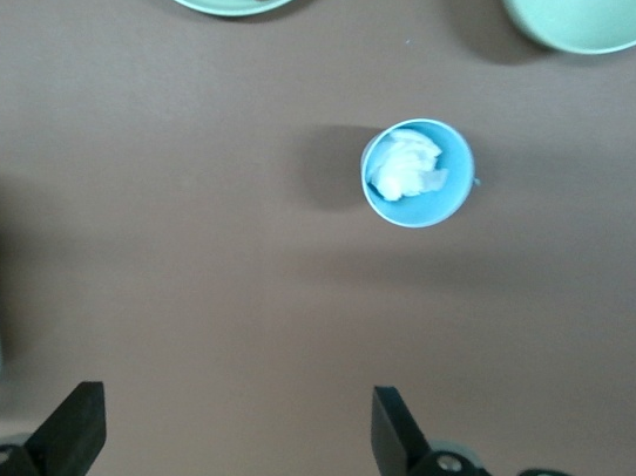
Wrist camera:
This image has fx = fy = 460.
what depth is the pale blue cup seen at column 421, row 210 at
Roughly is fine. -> 35 centimetres
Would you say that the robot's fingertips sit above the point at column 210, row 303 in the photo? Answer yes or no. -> no
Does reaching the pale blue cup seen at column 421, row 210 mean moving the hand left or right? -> right
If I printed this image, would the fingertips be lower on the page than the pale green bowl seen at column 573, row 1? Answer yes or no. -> yes
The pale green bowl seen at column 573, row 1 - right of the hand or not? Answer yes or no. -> yes
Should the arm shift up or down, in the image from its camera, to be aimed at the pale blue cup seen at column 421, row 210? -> up
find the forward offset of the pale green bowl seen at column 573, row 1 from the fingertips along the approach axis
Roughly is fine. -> 21 centimetres
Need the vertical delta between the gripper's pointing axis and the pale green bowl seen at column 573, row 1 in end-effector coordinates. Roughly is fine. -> 23 centimetres up
